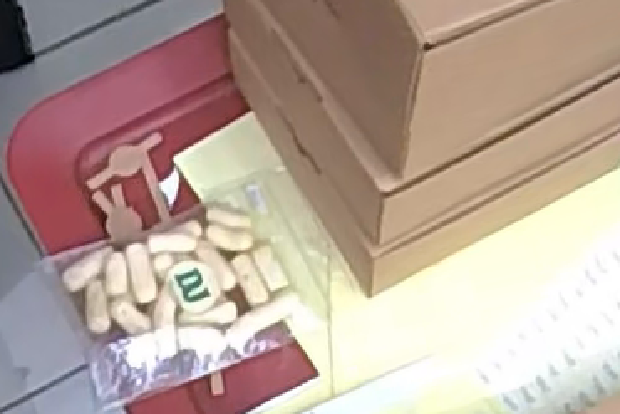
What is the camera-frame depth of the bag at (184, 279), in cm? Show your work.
Opposite edges: (85, 335), (303, 250)
Actual span across the line of sight ~ 12.3 cm
Span in the image = sqrt((303 - 85)**2 + (335 - 250)**2) = 234 px
Focal length ~ 1090 px
Depth = focal length * actual span / span in the image = 1090 * 12.3 / 234 = 57.3 cm
